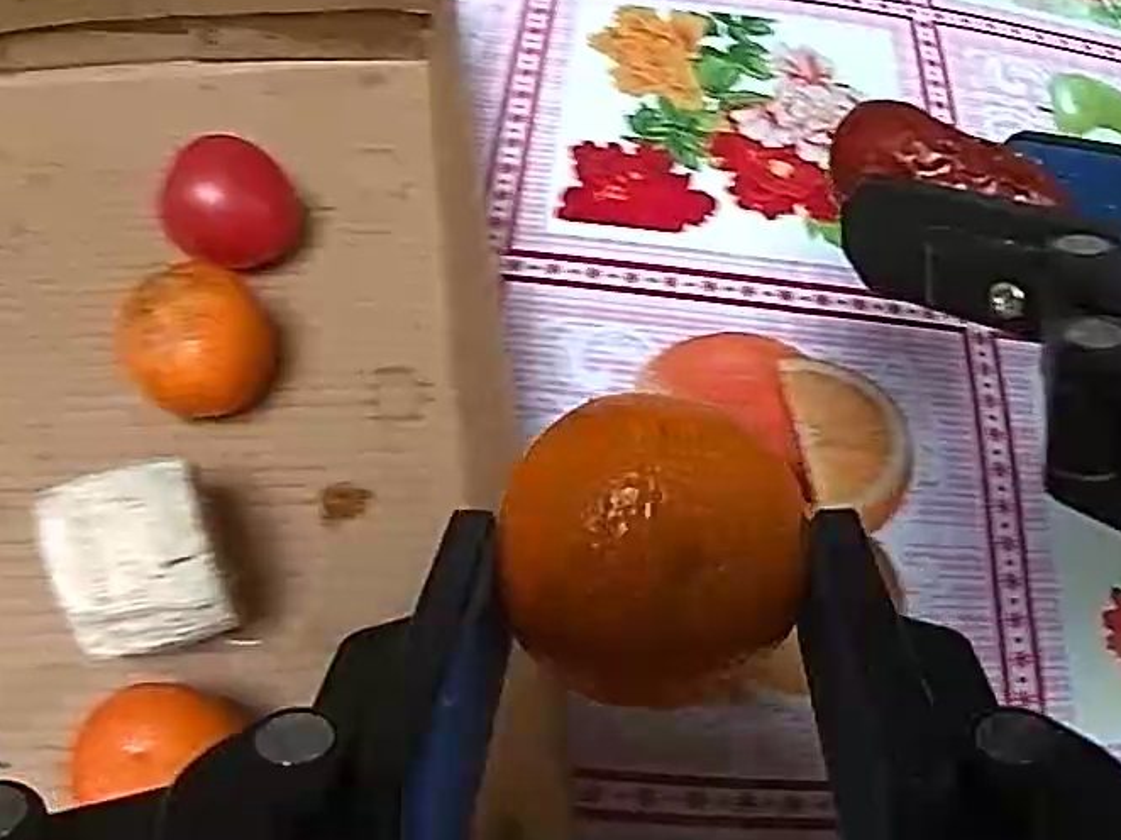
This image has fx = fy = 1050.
Operator: Which horizontal direction does the dark red date at <886, 136> take toward the shallow brown cardboard tray at <21, 97> in this image, right or left? Format: JSON
Robot: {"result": "left"}
Operator: To reach the dark red date at <886, 136>, which way would the large orange at <651, 534> need to slide across the image, right or left? Format: JSON
Robot: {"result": "right"}
Operator: Is the shallow brown cardboard tray at <21, 97> farther from the camera than the dark red date at <886, 136>? Answer farther if so, closer if not. Format: JSON
Robot: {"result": "farther"}
Operator: which direction in depth does the dark red date at <886, 136> travel to get to the large orange at <651, 534>: farther from the camera or closer to it? Format: JSON
Robot: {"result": "closer"}
Operator: Is the width of the large orange at <651, 534> greater than 2 centimeters? Format: JSON
Robot: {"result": true}
